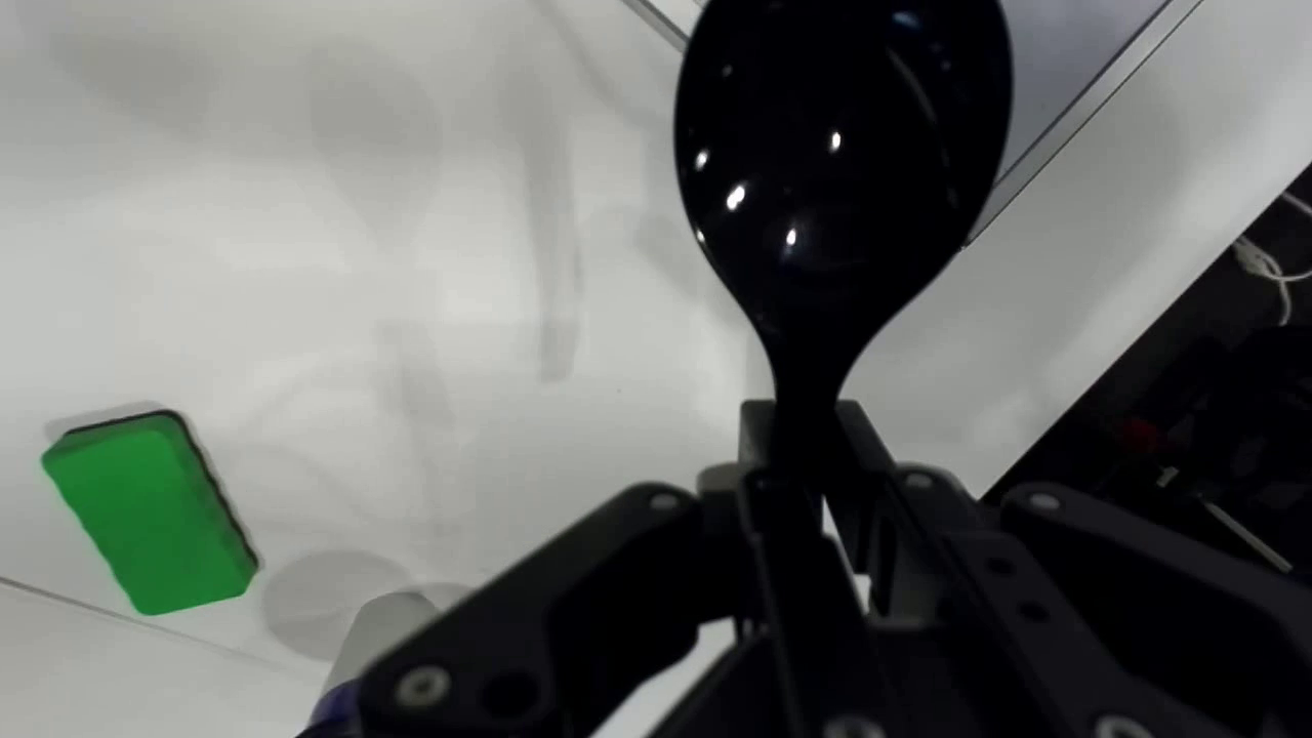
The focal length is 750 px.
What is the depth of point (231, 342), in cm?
34.2
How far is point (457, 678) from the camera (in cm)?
8.5
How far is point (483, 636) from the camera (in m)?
0.091
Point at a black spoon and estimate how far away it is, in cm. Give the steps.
Location: (845, 100)
Opposite edges: (693, 228), (969, 228)
Apparent span = 969 - 693 = 276 px
Actual span: about 5.4 cm
Distance = focal length * actual span / apparent span = 750 * 5.4 / 276 = 14.7 cm
